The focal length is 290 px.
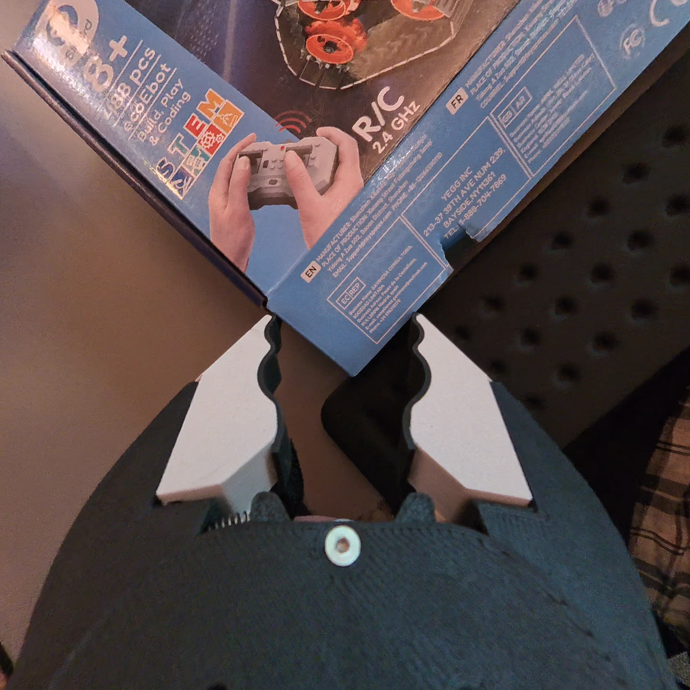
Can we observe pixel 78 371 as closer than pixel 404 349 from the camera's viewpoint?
No

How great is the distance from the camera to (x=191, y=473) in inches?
2.54

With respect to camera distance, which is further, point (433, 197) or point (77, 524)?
point (433, 197)

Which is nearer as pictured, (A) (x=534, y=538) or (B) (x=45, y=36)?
(A) (x=534, y=538)

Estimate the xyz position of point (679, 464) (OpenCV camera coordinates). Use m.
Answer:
(0.240, 0.086, 0.208)

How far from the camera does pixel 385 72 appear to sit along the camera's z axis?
0.117 metres

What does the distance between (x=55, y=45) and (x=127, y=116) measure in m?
0.050

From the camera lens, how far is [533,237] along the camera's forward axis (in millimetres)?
144

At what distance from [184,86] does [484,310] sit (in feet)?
0.565

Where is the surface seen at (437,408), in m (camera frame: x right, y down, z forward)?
(0.026, 0.018, 0.081)

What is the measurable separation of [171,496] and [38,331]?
0.885 ft

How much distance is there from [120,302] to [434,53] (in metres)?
0.240

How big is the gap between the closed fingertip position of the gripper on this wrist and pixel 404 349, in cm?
3.7

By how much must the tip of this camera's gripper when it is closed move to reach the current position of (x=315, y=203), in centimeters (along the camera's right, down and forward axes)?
(-1.3, -4.4, -2.9)

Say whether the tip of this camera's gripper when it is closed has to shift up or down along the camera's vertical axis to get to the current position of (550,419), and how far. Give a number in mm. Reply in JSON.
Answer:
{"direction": "down", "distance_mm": 52}

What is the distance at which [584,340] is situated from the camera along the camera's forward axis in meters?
0.137

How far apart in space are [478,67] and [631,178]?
0.090 m

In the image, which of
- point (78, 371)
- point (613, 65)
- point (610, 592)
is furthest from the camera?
point (78, 371)

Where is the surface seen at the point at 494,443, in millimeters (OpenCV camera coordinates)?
(37, 24, 71)

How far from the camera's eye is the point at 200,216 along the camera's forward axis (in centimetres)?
12.8

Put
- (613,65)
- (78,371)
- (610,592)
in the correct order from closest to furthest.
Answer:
(610,592), (613,65), (78,371)

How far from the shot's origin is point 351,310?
131mm

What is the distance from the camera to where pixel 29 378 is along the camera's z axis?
0.230 meters

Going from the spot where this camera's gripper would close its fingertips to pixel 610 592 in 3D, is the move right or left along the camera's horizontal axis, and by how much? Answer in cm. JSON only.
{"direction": "right", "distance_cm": 4.3}

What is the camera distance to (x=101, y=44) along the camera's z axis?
0.131 metres

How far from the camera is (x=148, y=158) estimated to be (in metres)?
0.130

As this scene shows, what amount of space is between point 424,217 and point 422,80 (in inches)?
2.05
